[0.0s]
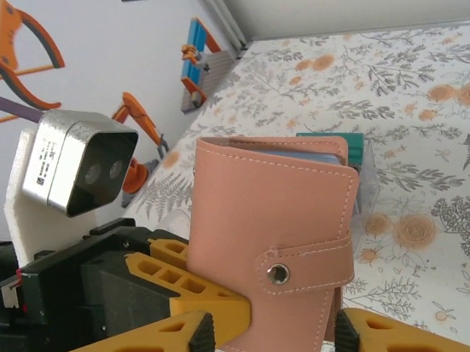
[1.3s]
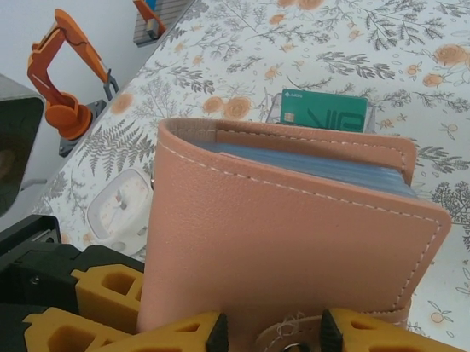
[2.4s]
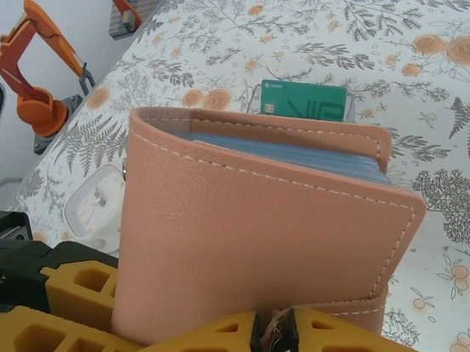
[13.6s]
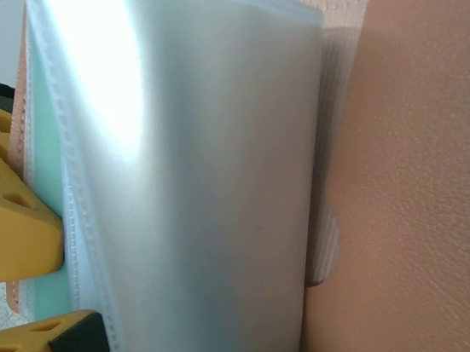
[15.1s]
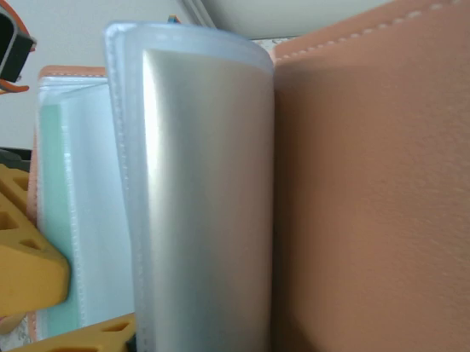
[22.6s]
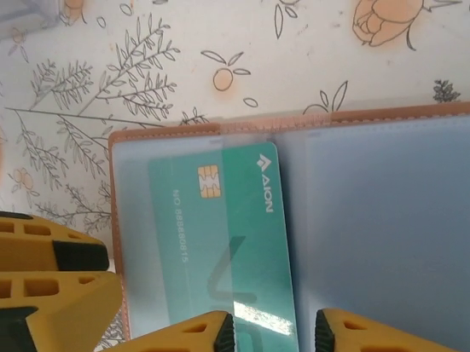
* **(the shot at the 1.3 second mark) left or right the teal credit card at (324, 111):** right
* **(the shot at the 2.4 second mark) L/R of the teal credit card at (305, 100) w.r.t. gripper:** right
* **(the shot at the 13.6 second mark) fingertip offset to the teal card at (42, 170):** 7 centimeters left, then 4 centimeters up, then 2 centimeters forward
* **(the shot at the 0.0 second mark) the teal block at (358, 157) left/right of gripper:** right
